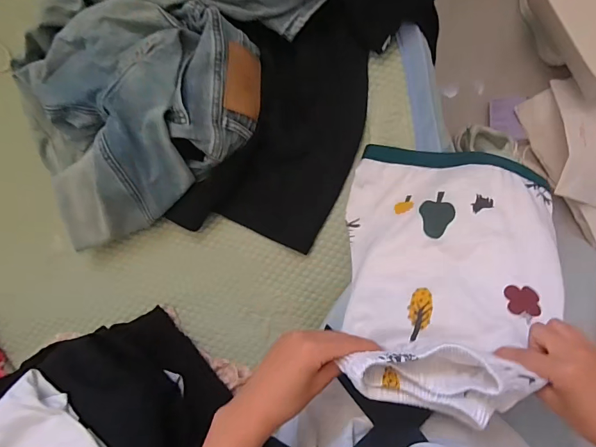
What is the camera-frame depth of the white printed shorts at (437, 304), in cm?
43.2
